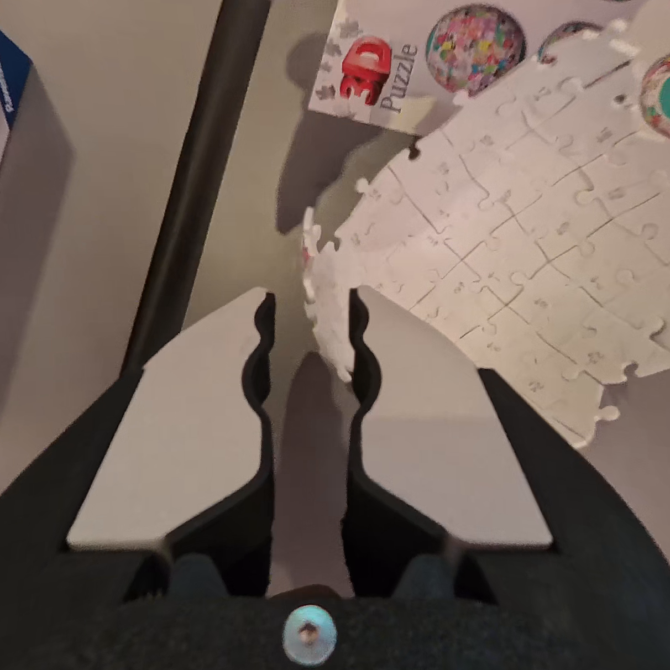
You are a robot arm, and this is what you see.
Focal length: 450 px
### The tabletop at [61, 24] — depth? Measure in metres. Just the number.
0.214

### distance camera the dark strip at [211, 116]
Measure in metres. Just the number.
0.213

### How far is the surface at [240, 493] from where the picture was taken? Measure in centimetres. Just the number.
6.8

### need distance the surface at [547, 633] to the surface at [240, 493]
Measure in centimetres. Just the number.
4.3

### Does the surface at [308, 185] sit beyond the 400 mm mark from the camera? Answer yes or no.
no

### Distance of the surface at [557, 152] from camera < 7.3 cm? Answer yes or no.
no

